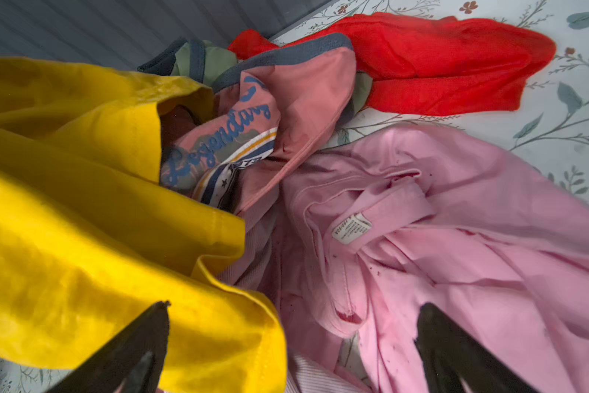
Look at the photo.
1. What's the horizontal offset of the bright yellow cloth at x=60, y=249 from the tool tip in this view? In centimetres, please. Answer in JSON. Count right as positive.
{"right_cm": -12.6}
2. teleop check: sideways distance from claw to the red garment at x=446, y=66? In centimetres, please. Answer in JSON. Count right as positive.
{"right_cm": 14.6}
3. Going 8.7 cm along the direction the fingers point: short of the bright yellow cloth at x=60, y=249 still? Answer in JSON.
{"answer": false}
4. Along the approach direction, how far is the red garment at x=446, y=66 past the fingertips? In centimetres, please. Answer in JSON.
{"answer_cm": 18.7}
